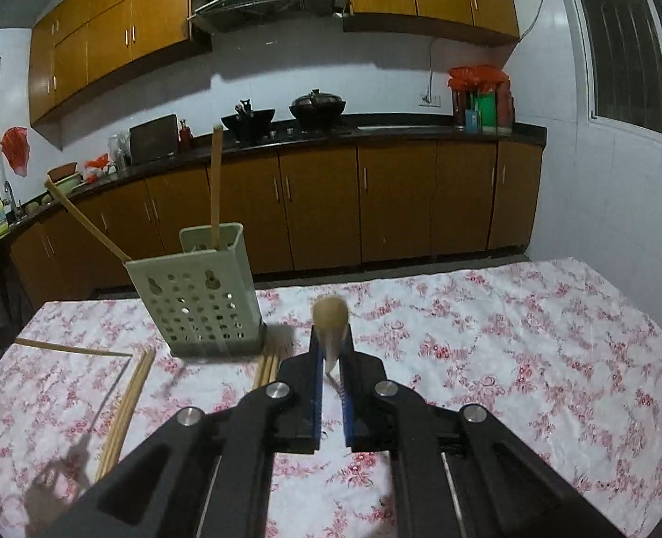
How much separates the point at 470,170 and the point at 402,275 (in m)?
0.71

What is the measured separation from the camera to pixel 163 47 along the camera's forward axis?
42.62 inches

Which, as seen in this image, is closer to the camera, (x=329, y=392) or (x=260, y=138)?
(x=329, y=392)

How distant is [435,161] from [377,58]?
2.923 ft

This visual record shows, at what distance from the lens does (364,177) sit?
1381 millimetres

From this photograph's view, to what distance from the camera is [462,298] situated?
15.45 inches

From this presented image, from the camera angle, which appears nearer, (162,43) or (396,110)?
(162,43)

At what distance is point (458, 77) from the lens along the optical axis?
58.29 inches

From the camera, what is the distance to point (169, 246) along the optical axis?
58.67 inches

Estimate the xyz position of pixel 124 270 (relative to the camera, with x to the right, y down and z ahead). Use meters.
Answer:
(-1.370, 0.017, 1.548)

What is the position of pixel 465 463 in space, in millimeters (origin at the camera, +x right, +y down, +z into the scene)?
(32, 46, 51)

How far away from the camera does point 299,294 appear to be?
0.43m

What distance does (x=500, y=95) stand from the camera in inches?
55.42

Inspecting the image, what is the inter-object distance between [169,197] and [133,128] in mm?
901

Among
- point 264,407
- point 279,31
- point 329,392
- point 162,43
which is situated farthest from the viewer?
point 279,31

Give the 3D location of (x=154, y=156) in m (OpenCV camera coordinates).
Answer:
(-1.266, -0.795, 1.660)

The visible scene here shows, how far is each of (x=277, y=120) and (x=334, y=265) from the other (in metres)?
1.03

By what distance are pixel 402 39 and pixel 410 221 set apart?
1298 mm

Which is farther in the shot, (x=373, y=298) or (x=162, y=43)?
(x=162, y=43)

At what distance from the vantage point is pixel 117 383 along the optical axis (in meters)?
0.28

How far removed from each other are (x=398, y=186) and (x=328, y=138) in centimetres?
43.0

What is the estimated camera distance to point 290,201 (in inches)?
55.86

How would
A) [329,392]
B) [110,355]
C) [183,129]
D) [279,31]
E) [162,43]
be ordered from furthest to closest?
[183,129] > [279,31] > [162,43] > [110,355] > [329,392]
